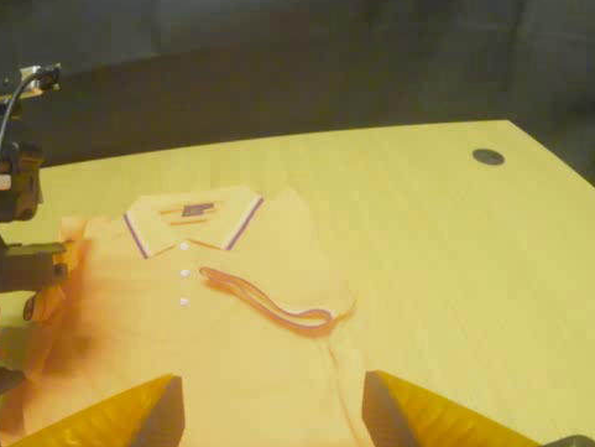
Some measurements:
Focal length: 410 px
**I'd like the distance from the camera to the point at column 160, row 123. Measure in millimeters.**
613 mm

**Depth reading at the table located at column 530, row 276? Measure in millimeters.**
373 mm

**the depth at the shirt located at column 219, row 337? Measure in millimeters.**
327 mm

**Range to the point at column 429, row 258? Measure in millimeters.**
408 mm

